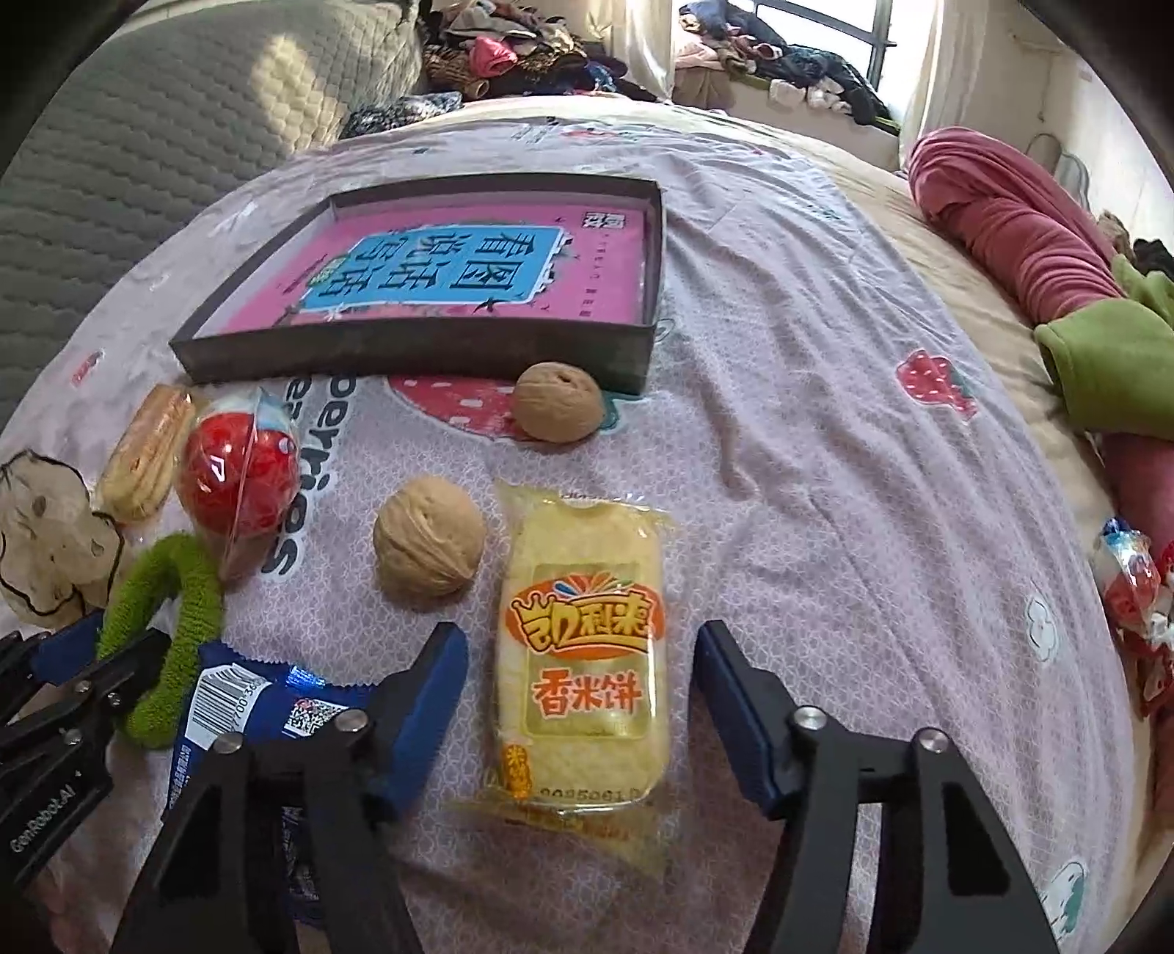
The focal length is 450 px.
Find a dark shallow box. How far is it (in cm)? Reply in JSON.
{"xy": [412, 353], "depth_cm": 18.6}
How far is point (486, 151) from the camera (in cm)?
40.7
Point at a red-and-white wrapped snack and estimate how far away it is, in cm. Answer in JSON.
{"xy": [239, 470], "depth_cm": 11.1}
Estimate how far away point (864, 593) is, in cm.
13.0
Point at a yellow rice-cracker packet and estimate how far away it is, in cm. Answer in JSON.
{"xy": [580, 661], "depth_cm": 9.5}
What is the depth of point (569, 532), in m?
0.113
